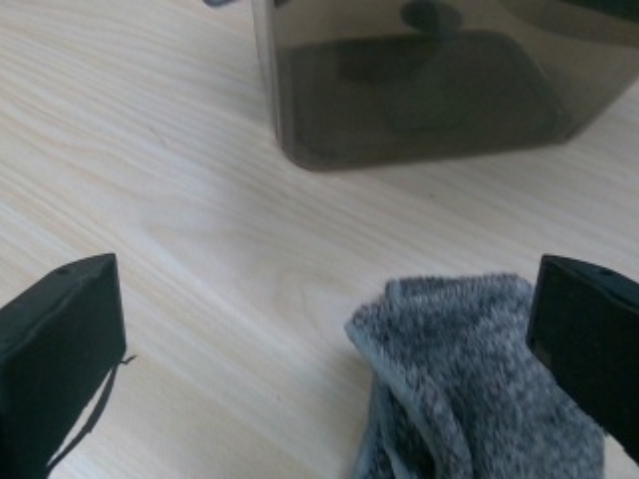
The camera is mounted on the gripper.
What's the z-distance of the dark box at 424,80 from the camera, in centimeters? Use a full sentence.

The camera sees the dark box at 424,80 at a depth of 20.4 centimeters.

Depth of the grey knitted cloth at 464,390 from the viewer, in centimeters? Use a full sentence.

The distance from the camera to the grey knitted cloth at 464,390 is 16.0 centimeters.

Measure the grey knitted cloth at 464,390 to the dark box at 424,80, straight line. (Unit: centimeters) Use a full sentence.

The straight-line distance between the grey knitted cloth at 464,390 and the dark box at 424,80 is 13.5 centimeters.

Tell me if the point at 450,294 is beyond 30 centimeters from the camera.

no

